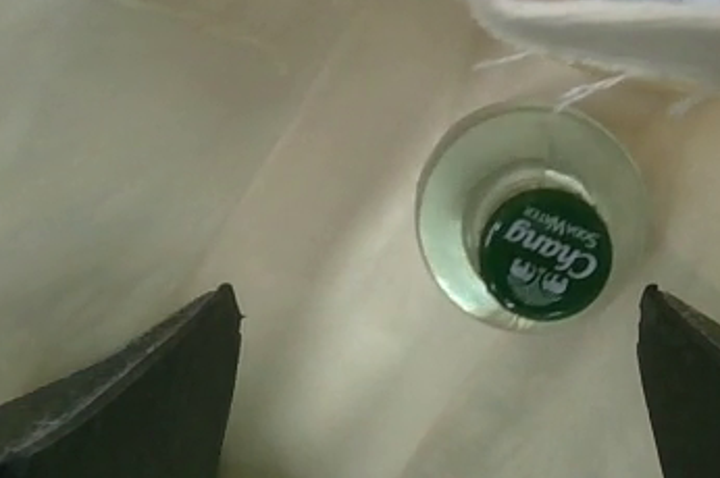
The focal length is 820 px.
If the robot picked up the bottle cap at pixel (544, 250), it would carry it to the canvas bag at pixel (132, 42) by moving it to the left in the frame.
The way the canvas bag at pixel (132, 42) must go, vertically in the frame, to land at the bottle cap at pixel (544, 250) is down.
